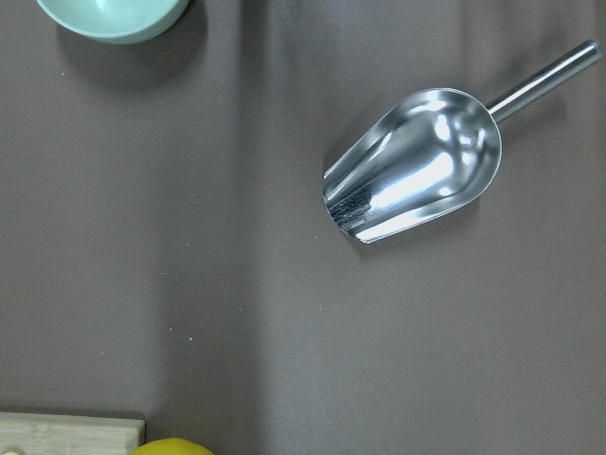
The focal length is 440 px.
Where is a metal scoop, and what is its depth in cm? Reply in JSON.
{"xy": [430, 156], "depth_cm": 35.7}
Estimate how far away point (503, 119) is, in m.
0.360
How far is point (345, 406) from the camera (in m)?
0.382
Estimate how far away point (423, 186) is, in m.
0.361
